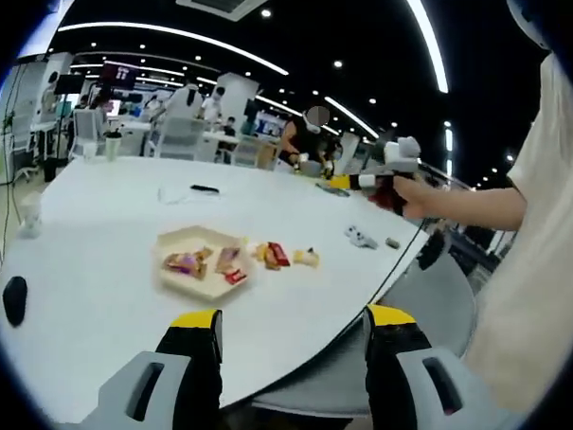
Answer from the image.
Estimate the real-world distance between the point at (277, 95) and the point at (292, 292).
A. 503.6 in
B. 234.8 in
B
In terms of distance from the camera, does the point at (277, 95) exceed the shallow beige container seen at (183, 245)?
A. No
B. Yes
B
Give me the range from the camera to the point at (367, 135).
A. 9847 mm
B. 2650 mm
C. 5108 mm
C
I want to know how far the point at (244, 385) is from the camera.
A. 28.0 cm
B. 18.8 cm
B
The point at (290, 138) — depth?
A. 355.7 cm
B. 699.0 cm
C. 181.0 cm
C
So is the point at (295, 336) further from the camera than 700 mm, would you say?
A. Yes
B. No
B
